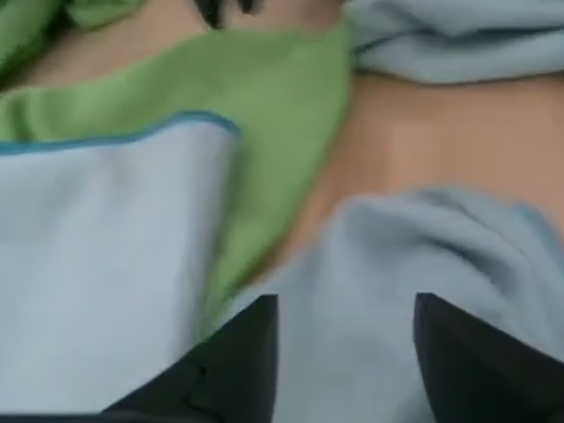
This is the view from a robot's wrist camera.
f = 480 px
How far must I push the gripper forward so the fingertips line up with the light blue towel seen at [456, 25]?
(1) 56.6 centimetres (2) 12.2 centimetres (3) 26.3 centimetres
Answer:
(2) 12.2 centimetres
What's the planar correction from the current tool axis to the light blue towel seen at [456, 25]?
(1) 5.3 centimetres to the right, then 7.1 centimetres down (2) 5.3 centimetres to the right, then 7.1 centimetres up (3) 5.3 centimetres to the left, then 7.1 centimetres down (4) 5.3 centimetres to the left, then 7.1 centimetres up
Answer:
(2) 5.3 centimetres to the right, then 7.1 centimetres up
